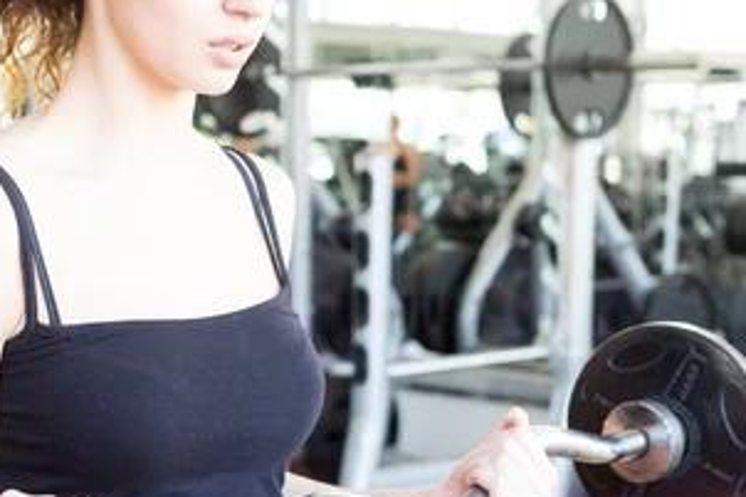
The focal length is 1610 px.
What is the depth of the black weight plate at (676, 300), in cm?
408.2
